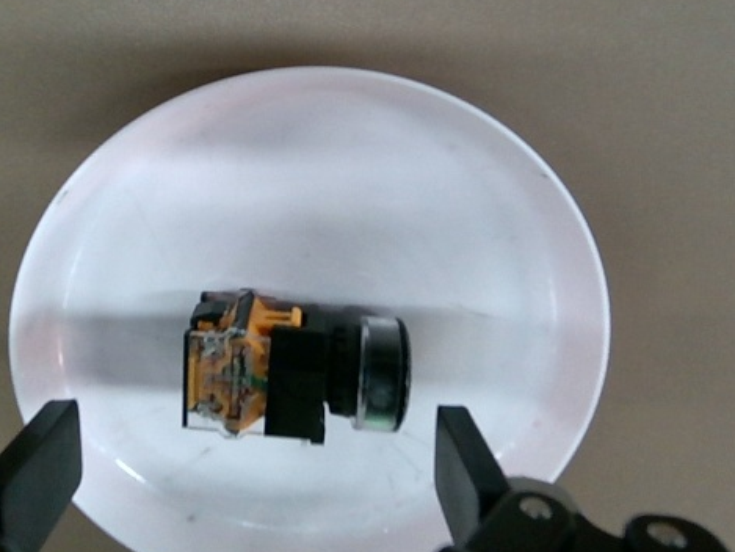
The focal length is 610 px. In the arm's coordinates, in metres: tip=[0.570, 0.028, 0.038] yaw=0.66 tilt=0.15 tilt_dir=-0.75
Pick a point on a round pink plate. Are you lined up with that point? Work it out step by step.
Round pink plate: at (317, 181)
Going straight down, the gripper lands at: (264, 390)
Gap right in the picture ~ 0.017 m
Gap up in the picture ~ 0.056 m
Picture right, in the arm's axes = (cos(yaw), sin(yaw)) = (cos(0.66), sin(0.66)) = (0.790, 0.613)
Picture up, in the arm's axes = (-sin(yaw), cos(yaw)) = (-0.613, 0.790)
Move = gap right * picture right + gap up * picture up = 0.017 * (0.790, 0.613) + 0.056 * (-0.613, 0.790) = (-0.021, 0.055) m
New position = tip + move = (0.570, 0.028) + (-0.021, 0.055) = (0.549, 0.083) m
Distance to move = sqrt((-0.021)**2 + 0.055**2) = 0.059 m
Lined up (within 0.02 m)? 0.059 >= 0.02, so no
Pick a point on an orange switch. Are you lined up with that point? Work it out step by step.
Orange switch: at (290, 367)
Going straight down, the gripper lands at: (264, 390)
Gap right in the picture ~ 0.008 m
Gap up in the picture ~ 0.007 m
Picture right, in the arm's axes = (cos(yaw), sin(yaw)) = (cos(0.66), sin(0.66)) = (0.790, 0.613)
Picture up, in the arm's axes = (-sin(yaw), cos(yaw)) = (-0.613, 0.790)
Move = gap right * picture right + gap up * picture up = 0.008 * (0.790, 0.613) + 0.007 * (-0.613, 0.790) = (0.002, 0.010) m
New position = tip + move = (0.570, 0.028) + (0.002, 0.010) = (0.572, 0.038) m
Distance to move = sqrt(0.002**2 + 0.010**2) = 0.010 m
Lined up (within 0.02 m)? 0.010 < 0.02, so yes
